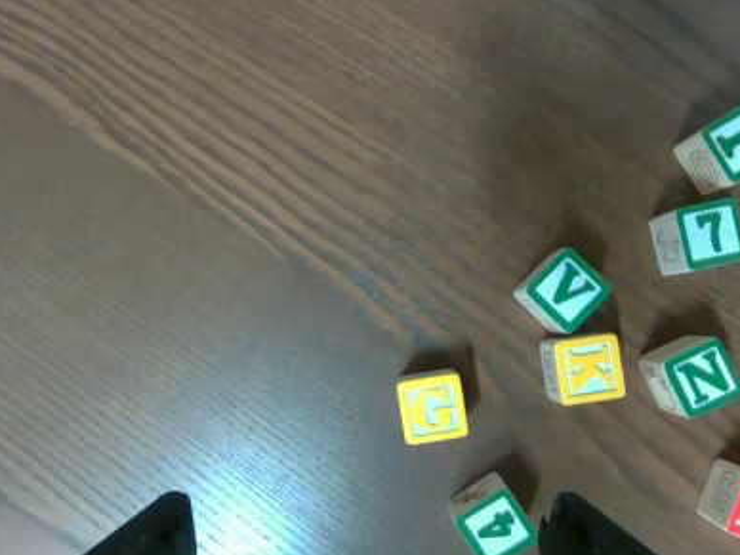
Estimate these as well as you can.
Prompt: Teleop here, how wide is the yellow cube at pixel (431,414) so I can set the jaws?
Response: 30 mm

